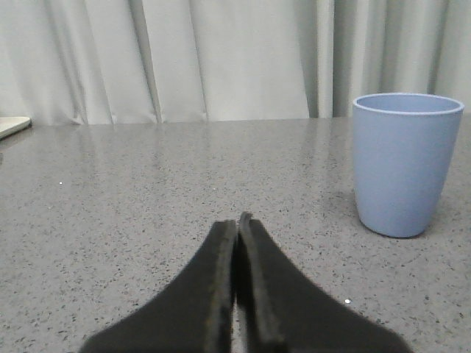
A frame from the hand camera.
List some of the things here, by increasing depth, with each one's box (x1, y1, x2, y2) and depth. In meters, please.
- light blue cup: [353, 93, 464, 238]; 0.258 m
- beige tray: [0, 116, 31, 139]; 0.652 m
- white curtain: [0, 0, 471, 124]; 0.668 m

